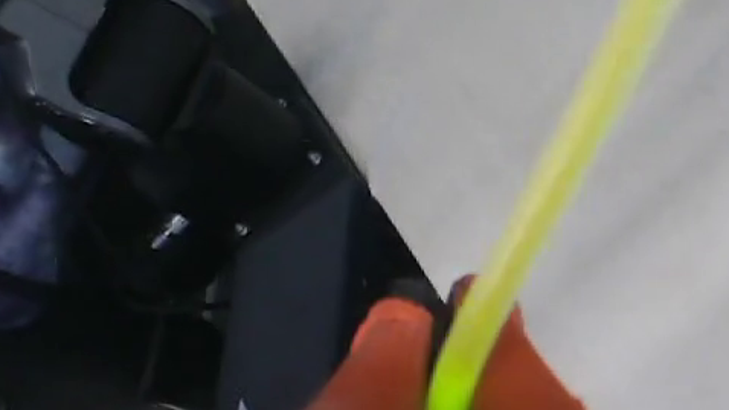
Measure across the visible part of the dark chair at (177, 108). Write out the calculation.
Actual size ≈ 15.8 cm
Edge pixels: (98, 25), (265, 201)
Size in the image = √((265 - 98)² + (201 - 25)²) = 243 px
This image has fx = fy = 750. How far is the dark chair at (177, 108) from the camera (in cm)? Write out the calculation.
Distance = focal length · actual size / size in the image = 750 · 15.8 / 243 = 48.8 cm
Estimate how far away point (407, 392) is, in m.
0.08
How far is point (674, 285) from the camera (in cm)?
37.3
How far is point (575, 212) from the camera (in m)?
0.42
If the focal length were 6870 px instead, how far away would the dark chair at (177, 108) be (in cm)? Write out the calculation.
Distance = focal length · actual size / size in the image = 6870 · 15.8 / 243 = 446.7 cm
